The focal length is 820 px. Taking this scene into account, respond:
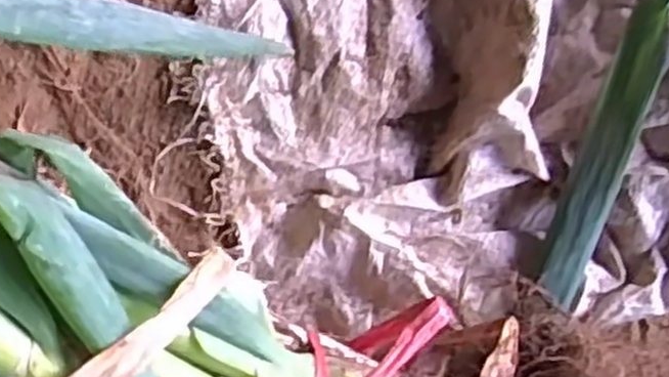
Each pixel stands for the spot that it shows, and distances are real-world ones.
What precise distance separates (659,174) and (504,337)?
15.8 centimetres

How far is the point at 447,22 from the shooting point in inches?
22.50

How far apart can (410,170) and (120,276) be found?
252 mm

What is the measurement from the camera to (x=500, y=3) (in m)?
0.56

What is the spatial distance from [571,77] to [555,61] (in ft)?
0.05

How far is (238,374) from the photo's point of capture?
0.40m

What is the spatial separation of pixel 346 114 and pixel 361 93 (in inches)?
0.67

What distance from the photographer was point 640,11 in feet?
1.87

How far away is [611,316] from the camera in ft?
1.84

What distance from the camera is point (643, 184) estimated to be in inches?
22.15

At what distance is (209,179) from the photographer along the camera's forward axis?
21.01 inches

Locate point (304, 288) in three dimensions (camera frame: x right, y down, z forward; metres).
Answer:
(-0.021, 0.067, 0.542)

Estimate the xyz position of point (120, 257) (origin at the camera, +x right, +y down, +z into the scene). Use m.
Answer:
(-0.098, 0.031, 0.362)

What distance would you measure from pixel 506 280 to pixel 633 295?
0.286 feet

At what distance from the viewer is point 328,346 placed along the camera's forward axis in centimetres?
47.0

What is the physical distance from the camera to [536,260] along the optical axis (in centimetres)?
56.5

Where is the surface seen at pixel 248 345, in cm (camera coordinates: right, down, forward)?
(-4.5, 8.0, 41.0)
